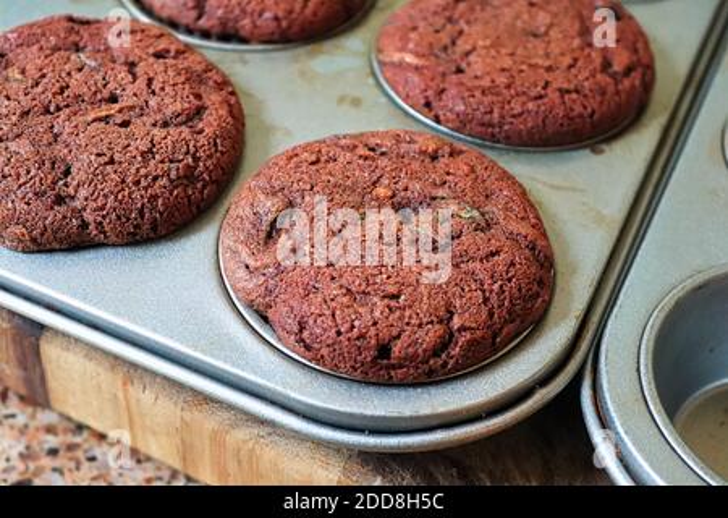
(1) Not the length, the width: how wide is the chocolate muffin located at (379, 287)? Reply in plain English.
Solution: 7.4 cm, roughly.
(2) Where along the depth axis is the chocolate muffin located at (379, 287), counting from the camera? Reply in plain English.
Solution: Estimated at 32.2 cm.
